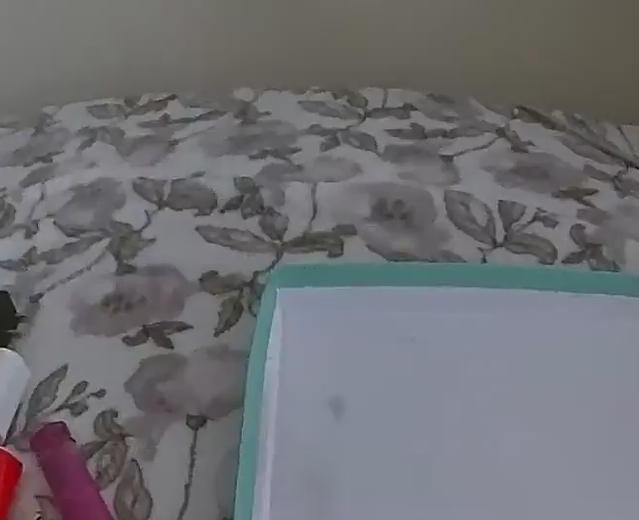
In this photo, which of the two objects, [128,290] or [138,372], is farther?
[128,290]

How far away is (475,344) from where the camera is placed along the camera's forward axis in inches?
11.31

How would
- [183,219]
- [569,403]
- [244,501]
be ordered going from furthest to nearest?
[183,219] → [569,403] → [244,501]

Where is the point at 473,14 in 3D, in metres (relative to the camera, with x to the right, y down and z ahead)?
(0.134, -0.235, 0.514)

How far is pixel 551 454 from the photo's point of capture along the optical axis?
0.237 meters

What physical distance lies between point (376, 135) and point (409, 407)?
10.27 inches

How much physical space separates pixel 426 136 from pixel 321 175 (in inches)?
3.91

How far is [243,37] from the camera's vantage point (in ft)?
1.826

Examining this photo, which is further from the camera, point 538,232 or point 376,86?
point 376,86

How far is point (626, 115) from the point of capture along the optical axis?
0.531 metres

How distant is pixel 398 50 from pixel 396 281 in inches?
12.86

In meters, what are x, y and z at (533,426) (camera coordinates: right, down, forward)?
(0.096, 0.070, 0.249)

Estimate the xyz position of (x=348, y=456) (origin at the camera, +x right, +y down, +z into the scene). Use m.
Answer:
(0.012, 0.082, 0.242)

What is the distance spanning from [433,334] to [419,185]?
0.138 meters

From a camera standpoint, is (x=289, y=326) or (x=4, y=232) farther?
(x=4, y=232)

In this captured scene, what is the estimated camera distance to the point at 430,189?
0.395 meters

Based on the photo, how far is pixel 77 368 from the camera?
0.295 m

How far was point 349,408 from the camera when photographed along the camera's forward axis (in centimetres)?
26.1

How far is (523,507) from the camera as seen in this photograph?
0.218 m

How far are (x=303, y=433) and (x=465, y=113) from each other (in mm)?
342

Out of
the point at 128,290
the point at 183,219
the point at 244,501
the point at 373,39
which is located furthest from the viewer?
the point at 373,39

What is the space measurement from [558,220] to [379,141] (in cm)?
15.1

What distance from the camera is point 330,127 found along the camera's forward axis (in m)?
0.477
